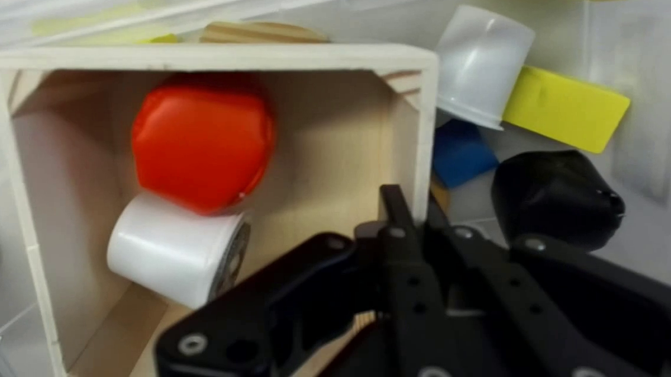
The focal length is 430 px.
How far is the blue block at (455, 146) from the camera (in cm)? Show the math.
True size ≈ 3.4 cm
Edges: (444, 124), (472, 179)
Size in the image = √((472 - 444)² + (179 - 124)²) = 62 px
Depth = focal length × true size / size in the image = 430 × 3.4 / 62 = 23.6 cm
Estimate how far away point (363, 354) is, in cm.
8.4
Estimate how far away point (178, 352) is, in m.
0.082
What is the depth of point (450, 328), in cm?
8.1
